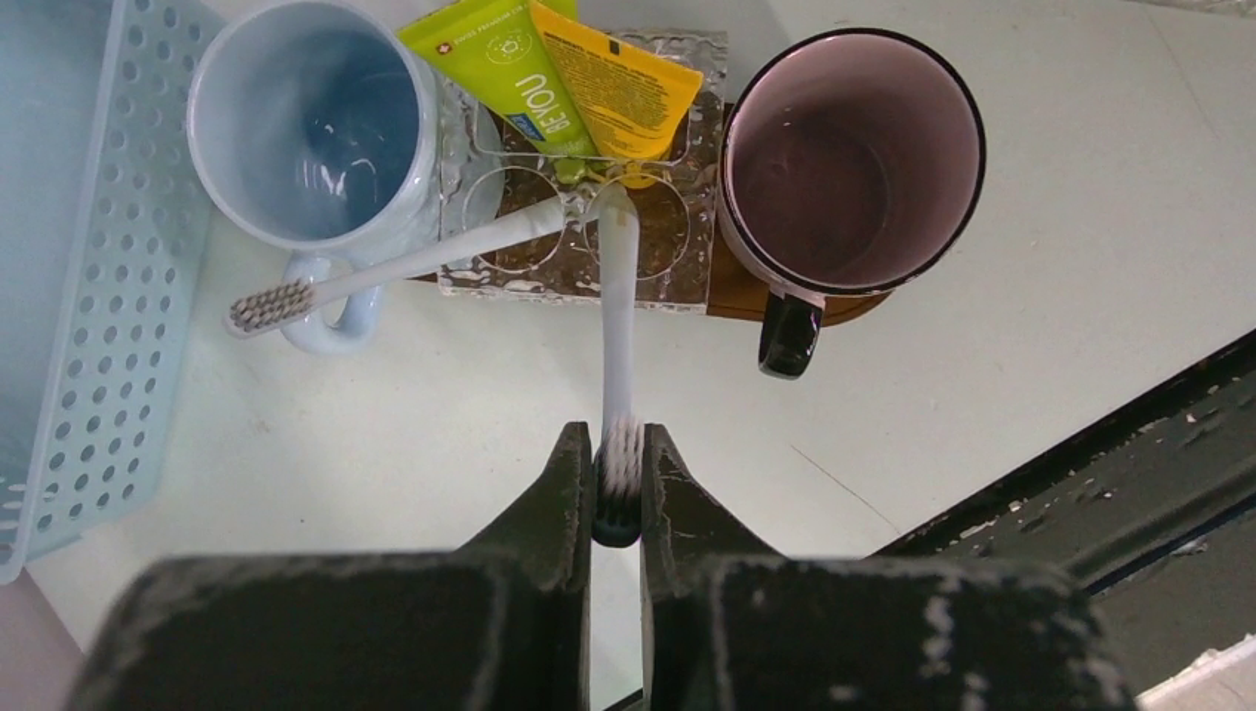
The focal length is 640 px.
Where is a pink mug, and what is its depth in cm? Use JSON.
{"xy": [852, 151], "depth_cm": 29.5}
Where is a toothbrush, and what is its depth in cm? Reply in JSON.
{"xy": [280, 304], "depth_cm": 16.7}
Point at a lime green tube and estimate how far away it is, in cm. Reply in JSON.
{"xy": [477, 40], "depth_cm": 16.9}
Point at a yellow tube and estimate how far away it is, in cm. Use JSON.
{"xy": [634, 89], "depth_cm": 17.2}
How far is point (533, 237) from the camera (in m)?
0.231
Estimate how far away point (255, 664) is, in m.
0.031
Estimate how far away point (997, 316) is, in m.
0.326
